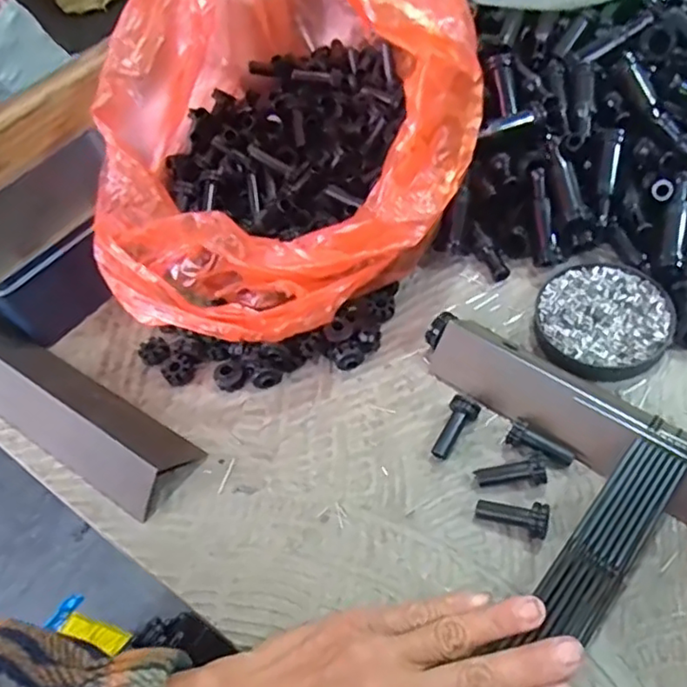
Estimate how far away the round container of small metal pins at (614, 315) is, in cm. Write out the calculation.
Edges: (533, 321), (676, 321)
True size ≈ 9.1 cm
Size in pixels = 676 - 533 = 143 px
Focal length ≈ 630 px
Depth = focal length * true size / size in pixels = 630 * 9.1 / 143 = 40.1 cm
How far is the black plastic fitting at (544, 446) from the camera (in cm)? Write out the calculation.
Edges: (508, 430), (574, 458)
True size ≈ 4.0 cm
Size in pixels = sqrt((574 - 508)^2 + (458 - 430)^2) = 72 px
Depth = focal length * true size / size in pixels = 630 * 4.0 / 72 = 35.0 cm
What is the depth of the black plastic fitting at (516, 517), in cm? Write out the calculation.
Edges: (474, 511), (548, 523)
True size ≈ 3.9 cm
Size in pixels = sqrt((548 - 474)^2 + (523 - 511)^2) = 75 px
Depth = focal length * true size / size in pixels = 630 * 3.9 / 75 = 32.8 cm
